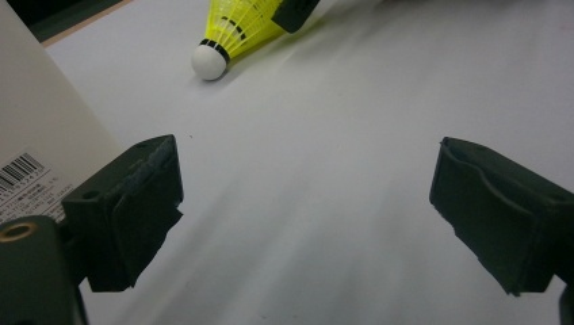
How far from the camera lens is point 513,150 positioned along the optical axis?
0.15 metres

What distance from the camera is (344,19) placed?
0.28m

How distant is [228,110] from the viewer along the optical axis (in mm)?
212

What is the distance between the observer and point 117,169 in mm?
75

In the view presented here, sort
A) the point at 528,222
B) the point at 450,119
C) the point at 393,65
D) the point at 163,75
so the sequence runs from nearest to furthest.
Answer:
the point at 528,222
the point at 450,119
the point at 393,65
the point at 163,75

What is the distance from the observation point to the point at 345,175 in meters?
0.16

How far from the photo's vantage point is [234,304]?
12.2cm

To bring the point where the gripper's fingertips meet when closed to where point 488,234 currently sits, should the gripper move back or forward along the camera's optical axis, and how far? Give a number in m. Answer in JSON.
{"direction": "back", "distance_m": 0.039}

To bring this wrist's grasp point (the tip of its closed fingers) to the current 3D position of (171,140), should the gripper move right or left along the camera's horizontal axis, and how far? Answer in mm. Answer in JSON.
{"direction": "left", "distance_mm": 47}

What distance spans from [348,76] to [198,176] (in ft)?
0.42

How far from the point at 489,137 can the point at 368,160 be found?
0.215ft

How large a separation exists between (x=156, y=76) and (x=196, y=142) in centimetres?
11.1

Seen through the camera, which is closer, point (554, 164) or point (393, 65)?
point (554, 164)

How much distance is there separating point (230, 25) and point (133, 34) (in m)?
0.18

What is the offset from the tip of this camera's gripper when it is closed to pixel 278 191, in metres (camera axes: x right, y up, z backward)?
(-0.015, -0.009, -0.044)

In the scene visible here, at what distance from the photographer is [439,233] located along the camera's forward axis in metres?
0.13

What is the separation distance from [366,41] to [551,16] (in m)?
0.14

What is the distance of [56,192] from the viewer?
12.7cm

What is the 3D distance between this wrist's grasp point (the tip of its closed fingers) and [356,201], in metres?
0.04

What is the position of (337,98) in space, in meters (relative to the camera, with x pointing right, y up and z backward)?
(0.036, 0.044, -0.201)

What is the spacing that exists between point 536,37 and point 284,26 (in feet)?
0.61

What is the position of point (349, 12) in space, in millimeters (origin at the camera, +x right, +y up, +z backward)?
(63, 146, -286)

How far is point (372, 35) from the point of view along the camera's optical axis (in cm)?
25.0

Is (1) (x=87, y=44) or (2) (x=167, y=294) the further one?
(1) (x=87, y=44)

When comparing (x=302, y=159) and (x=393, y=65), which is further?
(x=393, y=65)

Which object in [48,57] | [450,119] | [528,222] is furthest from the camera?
[450,119]

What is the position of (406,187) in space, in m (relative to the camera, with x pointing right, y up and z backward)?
(0.060, -0.013, -0.145)
